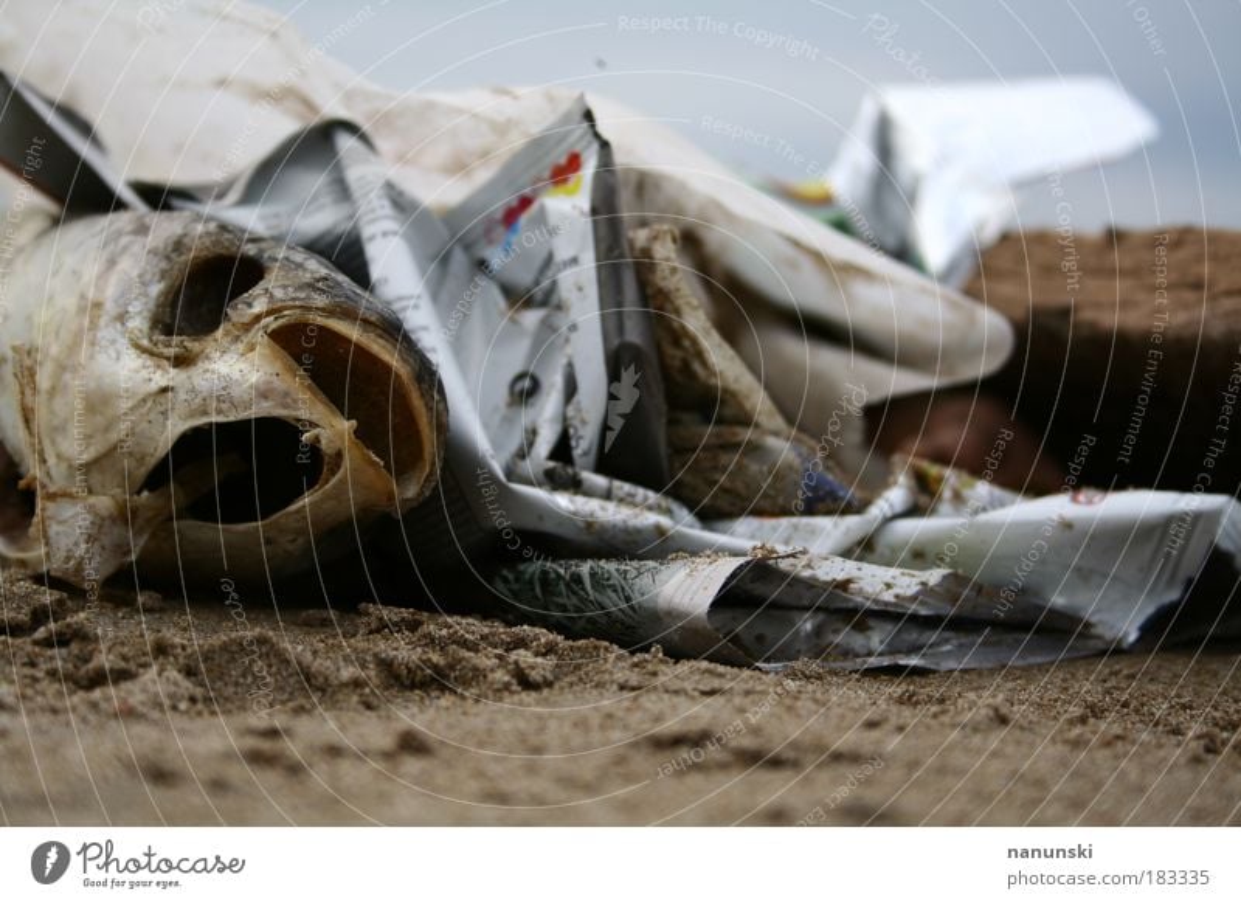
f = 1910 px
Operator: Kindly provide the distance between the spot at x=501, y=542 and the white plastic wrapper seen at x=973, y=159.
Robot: Around 13.4in, point to point.
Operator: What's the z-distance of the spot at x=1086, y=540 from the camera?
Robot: 19.6in.
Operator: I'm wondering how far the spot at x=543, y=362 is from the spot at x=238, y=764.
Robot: It's about 6.1in.
